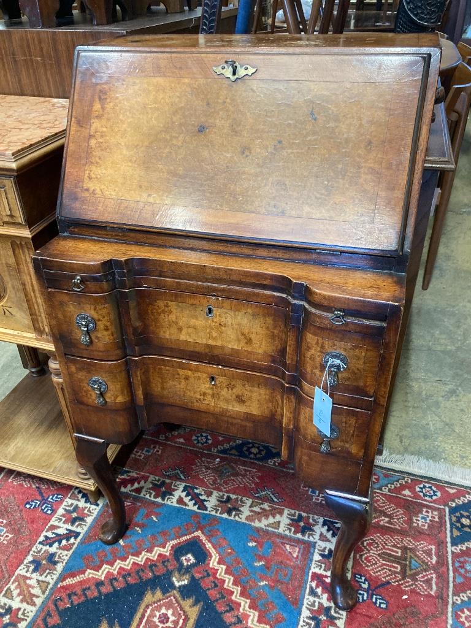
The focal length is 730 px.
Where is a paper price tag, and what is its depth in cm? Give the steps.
Pixel: (322, 411)
Edge pixels: (319, 388), (325, 435)
Size in pixels = √((325 − 319)² + (435 − 388)²) = 47 px
True size ≈ 8.6 cm
Depth = focal length × true size ÷ size in pixels = 730 × 8.6 ÷ 47 = 133.6 cm
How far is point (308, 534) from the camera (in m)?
1.78
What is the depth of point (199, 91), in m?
1.40
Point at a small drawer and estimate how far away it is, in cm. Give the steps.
Pixel: (209, 327)
Edge pixels: (130, 316), (287, 338)
Size in pixels = √((287 − 130)² + (338 − 316)²) = 159 px
True size ≈ 30.3 cm
Depth = focal length × true size ÷ size in pixels = 730 × 30.3 ÷ 159 = 139.1 cm
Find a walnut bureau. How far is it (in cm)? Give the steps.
Pixel: (240, 249)
Edge pixels: (258, 38), (337, 605)
Size in pixels = √((337 − 258)² + (605 − 38)²) = 572 px
True size ≈ 108.7 cm
Depth = focal length × true size ÷ size in pixels = 730 × 108.7 ÷ 572 = 138.7 cm
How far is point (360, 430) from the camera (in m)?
1.34
